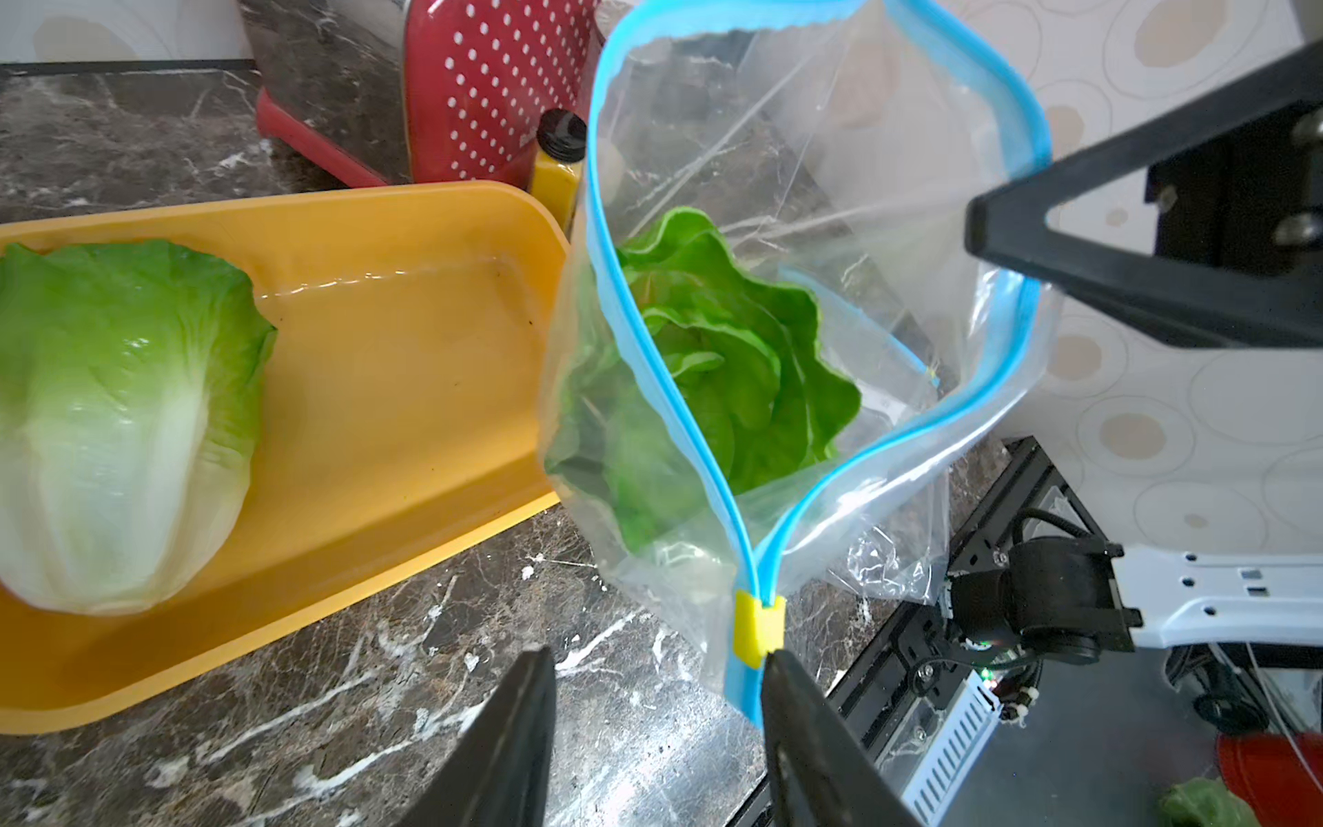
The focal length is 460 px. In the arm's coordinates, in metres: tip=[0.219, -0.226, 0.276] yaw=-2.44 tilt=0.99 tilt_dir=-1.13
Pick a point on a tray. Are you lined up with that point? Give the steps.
Tray: at (400, 372)
Going straight down, the gripper lands at: (514, 666)
Gap right in the picture: about -0.112 m
Gap up in the picture: about 0.190 m
Picture right, in the arm's axes = (cos(yaw), sin(yaw)) = (cos(-2.44), sin(-2.44)) = (-0.764, -0.645)
Picture up, in the arm's axes = (-sin(yaw), cos(yaw)) = (0.645, -0.764)
Move = gap right * picture right + gap up * picture up = -0.112 * (-0.764, -0.645) + 0.190 * (0.645, -0.764) = (0.208, -0.073) m
Target = tip + move = (0.219, -0.226) + (0.208, -0.073) = (0.427, -0.299) m
Distance to move = sqrt(0.208^2 + (-0.073)^2) = 0.220 m
Lined up (within 0.02 m)? 0.220 >= 0.02, so no
